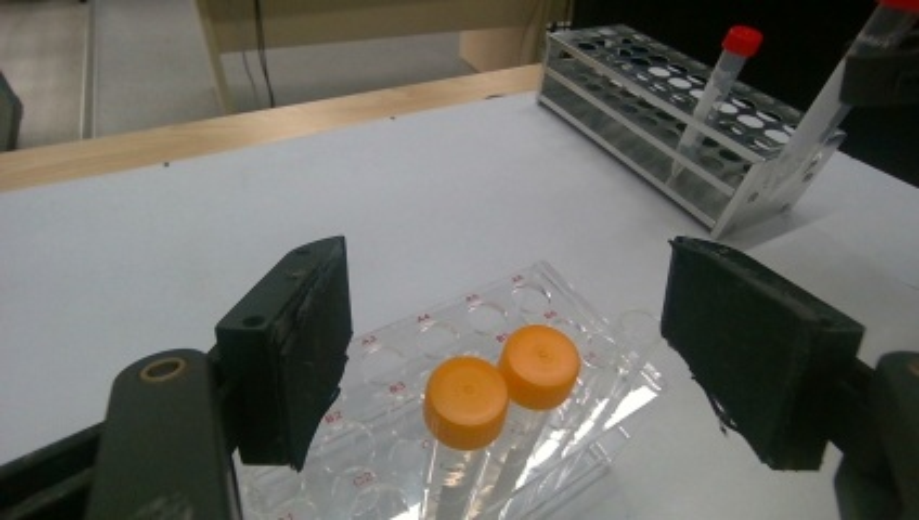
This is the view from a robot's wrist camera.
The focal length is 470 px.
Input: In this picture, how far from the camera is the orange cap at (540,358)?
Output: around 123 millimetres
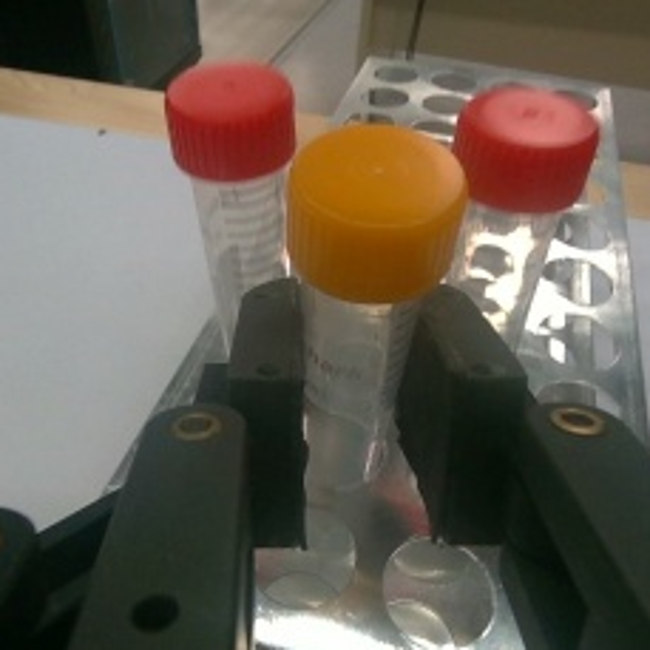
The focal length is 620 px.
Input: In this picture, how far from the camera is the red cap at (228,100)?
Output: around 96 millimetres
